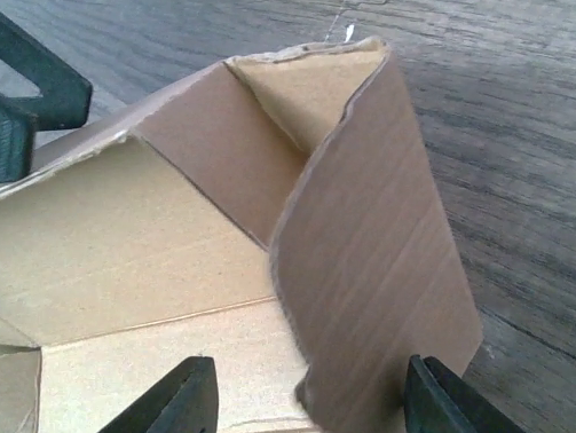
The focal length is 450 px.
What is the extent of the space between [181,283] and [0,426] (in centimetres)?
13.7

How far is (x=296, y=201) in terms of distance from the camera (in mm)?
77

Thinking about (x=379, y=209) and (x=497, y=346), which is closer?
(x=379, y=209)

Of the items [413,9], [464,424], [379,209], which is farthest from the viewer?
[413,9]

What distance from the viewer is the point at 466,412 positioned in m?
0.067

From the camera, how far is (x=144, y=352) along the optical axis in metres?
0.193

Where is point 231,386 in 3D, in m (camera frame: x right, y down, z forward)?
(-0.021, 0.065, 0.170)

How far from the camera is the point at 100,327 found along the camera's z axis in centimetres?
20.2

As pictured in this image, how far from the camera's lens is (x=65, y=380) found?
21.4 centimetres

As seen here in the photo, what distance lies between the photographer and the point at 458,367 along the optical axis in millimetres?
121

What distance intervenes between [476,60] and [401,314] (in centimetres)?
11.6

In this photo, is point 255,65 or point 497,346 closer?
point 255,65

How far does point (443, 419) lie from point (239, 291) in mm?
110

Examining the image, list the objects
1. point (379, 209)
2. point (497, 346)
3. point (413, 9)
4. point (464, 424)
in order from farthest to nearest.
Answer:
point (413, 9) → point (497, 346) → point (379, 209) → point (464, 424)

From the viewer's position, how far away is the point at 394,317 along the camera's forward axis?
9.8 centimetres

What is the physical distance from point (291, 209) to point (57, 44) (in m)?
0.316

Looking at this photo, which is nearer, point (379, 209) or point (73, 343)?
point (379, 209)

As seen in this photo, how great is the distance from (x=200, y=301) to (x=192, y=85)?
3.76 inches

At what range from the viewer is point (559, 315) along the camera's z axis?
13.3 centimetres

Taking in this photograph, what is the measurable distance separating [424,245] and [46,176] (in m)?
0.088

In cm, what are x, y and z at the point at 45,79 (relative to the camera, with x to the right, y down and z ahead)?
(-7.5, -4.2, 14.0)

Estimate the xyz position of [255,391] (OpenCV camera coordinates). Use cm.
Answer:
(-1.2, 6.5, 16.5)

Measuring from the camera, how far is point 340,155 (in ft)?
0.273
